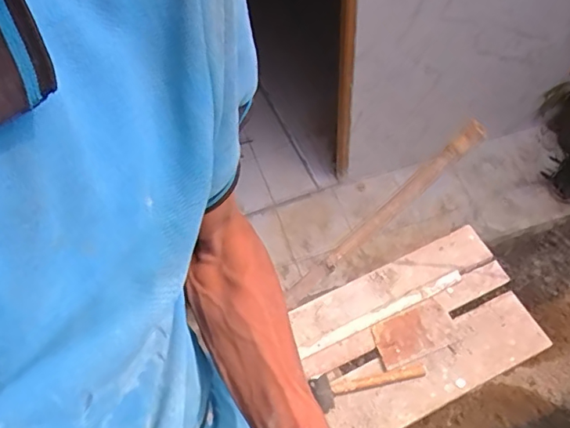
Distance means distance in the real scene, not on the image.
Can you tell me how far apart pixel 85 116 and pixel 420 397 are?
4.280ft

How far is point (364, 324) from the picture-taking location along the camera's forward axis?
1.437 m

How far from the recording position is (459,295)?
4.869 ft

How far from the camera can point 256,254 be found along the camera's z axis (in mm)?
420

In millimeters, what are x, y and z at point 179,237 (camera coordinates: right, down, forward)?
(-54, 12, 274)

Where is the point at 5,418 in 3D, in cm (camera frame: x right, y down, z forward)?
(-12.3, 9.0, 23.4)

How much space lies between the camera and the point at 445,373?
53.79 inches

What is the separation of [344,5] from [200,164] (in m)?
2.529

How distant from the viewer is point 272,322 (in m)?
0.405

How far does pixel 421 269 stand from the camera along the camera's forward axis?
4.912 feet

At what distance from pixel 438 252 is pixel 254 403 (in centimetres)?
120.6

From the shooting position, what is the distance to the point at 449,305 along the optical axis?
58.12 inches

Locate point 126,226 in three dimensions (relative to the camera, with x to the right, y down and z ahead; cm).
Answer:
(-7.1, 0.5, 23.8)

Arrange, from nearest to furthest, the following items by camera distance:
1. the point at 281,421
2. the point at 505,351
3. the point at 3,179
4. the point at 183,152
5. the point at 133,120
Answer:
the point at 3,179, the point at 133,120, the point at 183,152, the point at 281,421, the point at 505,351

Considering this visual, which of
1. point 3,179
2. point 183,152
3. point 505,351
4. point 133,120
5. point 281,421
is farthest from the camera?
point 505,351

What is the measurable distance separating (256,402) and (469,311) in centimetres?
118.6

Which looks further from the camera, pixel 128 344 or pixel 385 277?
pixel 385 277

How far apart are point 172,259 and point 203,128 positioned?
7.1 cm

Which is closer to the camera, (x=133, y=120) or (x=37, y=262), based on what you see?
(x=37, y=262)

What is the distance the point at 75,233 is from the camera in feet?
0.694

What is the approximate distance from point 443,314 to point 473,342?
0.102 m

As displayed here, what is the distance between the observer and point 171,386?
0.383 m
